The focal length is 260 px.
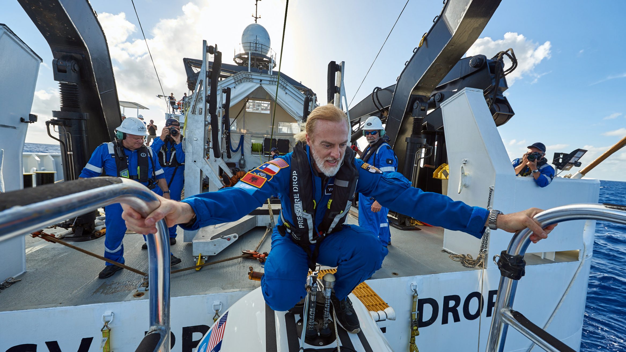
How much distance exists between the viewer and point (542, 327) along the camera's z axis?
102 inches

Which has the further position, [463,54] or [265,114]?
[265,114]

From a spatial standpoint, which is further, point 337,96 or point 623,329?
point 623,329

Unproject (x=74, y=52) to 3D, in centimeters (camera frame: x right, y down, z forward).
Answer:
(-281, -145, 308)

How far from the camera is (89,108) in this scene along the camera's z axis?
341 cm

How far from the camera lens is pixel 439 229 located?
464cm

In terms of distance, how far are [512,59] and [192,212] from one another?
5132 millimetres

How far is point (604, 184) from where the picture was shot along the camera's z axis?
6831 cm

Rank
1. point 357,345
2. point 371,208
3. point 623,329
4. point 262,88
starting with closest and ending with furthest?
point 357,345 < point 371,208 < point 623,329 < point 262,88

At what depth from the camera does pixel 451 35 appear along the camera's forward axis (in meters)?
3.65

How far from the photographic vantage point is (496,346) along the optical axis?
1217 millimetres

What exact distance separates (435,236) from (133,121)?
173 inches

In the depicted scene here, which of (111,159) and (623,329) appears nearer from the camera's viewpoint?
(111,159)

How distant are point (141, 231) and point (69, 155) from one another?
3580mm

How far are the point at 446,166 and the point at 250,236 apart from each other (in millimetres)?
3519

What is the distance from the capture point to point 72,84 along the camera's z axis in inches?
122

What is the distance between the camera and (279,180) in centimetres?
150

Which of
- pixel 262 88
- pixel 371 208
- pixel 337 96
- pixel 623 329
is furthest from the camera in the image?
pixel 262 88

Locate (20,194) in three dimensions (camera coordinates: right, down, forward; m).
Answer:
(-0.41, 0.03, 0.37)

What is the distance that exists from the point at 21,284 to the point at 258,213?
2.31m

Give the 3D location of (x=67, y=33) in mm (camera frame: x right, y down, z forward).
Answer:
(-2784, -1612, 2957)

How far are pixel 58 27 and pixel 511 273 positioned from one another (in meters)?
4.58

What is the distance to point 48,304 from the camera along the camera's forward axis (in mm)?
1854
